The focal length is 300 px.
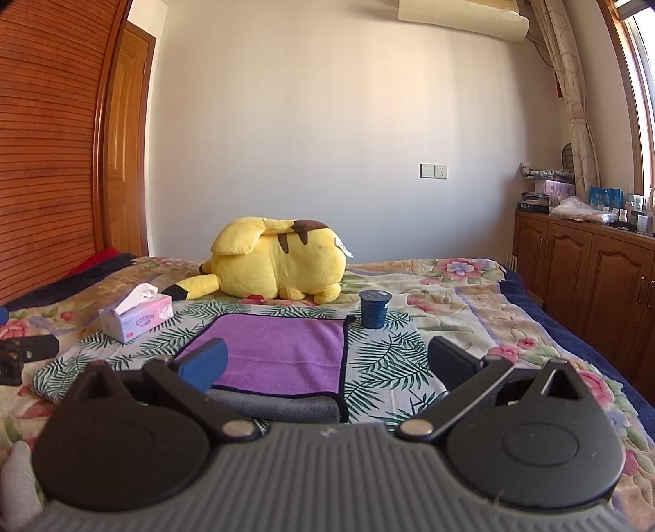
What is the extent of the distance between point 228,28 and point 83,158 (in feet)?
4.866

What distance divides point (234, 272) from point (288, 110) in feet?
4.271

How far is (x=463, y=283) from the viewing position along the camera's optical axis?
934 millimetres

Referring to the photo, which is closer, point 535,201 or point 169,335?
point 169,335

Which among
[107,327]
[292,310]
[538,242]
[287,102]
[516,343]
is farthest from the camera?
[287,102]

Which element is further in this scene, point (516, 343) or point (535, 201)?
point (535, 201)

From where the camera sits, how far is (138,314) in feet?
1.679

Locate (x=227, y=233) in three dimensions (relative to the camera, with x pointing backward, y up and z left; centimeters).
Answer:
(-79.0, 9.8, 27.7)

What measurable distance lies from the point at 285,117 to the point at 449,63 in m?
1.109

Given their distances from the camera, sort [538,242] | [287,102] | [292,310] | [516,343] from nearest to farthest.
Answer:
[516,343] < [292,310] < [538,242] < [287,102]

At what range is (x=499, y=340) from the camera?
575 mm

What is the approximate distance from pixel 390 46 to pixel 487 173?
3.299 feet

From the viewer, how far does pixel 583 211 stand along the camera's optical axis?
104.8cm

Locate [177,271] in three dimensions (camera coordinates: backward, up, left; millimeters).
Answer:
(-991, -10, 545)

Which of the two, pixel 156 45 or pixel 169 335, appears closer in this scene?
pixel 169 335

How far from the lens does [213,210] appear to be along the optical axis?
6.049 feet

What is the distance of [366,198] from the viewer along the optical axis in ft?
5.755

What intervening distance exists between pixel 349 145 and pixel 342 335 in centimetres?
140.9

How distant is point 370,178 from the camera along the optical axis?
1.723m

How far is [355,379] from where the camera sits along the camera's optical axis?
437 mm

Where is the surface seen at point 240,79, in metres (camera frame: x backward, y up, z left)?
(-1.612, 1.219, 0.573)

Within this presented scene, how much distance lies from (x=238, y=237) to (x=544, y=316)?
86.3 cm

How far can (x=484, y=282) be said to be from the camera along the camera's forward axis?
3.017ft
